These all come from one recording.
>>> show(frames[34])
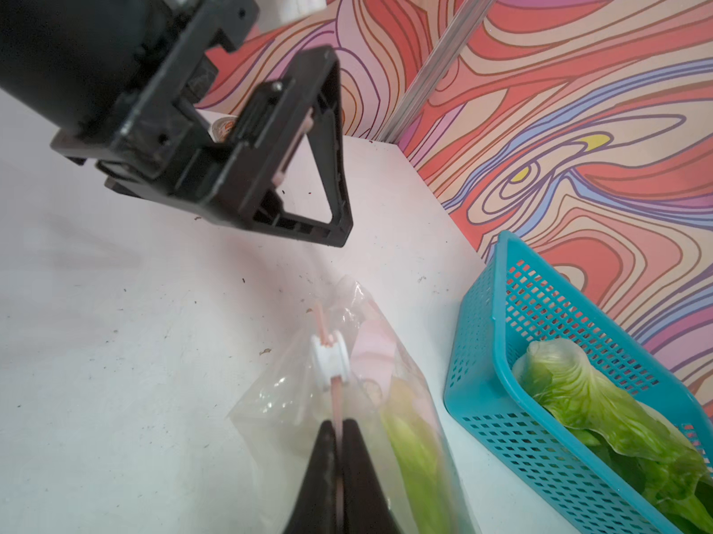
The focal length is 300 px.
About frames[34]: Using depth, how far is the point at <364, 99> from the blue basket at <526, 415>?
22.8 inches
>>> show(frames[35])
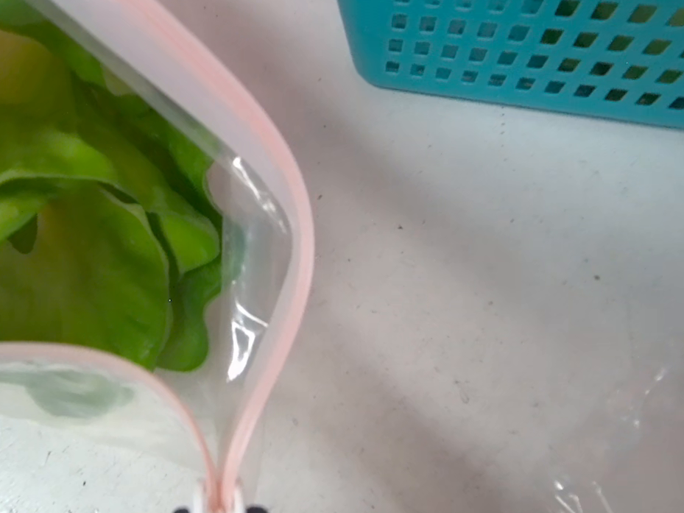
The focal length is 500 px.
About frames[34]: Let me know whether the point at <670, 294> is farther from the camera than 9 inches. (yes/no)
yes
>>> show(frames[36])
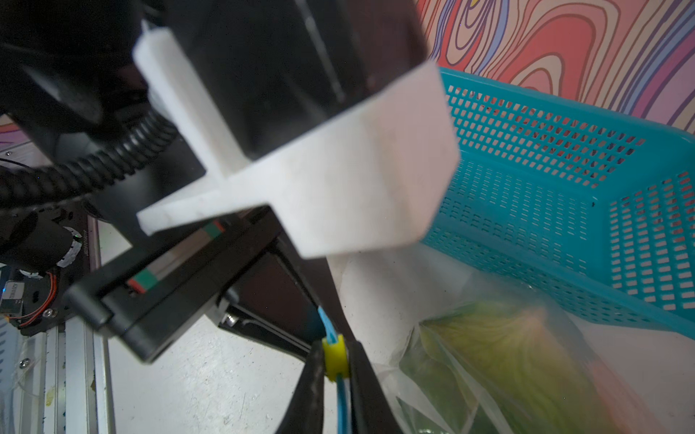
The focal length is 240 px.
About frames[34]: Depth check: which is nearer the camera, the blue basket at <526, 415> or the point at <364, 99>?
the blue basket at <526, 415>
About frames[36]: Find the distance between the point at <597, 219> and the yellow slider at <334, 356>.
18.6 inches
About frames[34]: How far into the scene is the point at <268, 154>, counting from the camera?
3.6 inches
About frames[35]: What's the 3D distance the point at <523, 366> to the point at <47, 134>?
6.8 inches
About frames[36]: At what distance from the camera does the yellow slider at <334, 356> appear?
3.6 inches
